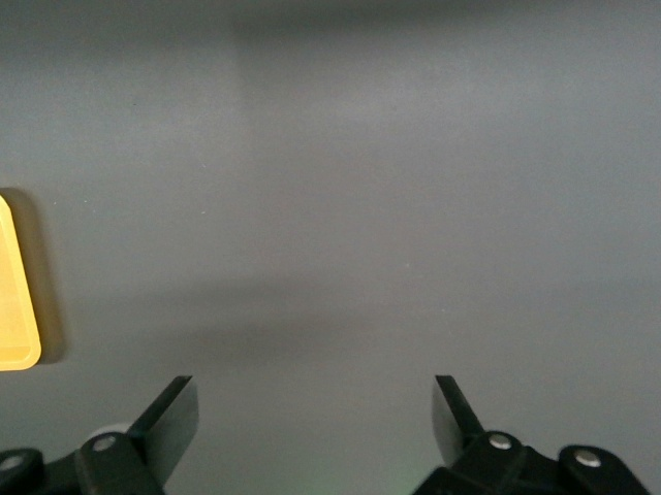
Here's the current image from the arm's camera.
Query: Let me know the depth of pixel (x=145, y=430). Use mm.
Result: 116 mm
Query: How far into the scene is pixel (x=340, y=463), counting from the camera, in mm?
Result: 632 mm
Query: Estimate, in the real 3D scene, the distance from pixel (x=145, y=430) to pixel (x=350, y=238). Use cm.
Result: 45.1 cm
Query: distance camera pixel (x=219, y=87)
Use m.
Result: 0.515 m
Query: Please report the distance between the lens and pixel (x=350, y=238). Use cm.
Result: 55.5 cm
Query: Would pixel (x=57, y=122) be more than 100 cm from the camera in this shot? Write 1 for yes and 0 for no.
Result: 0
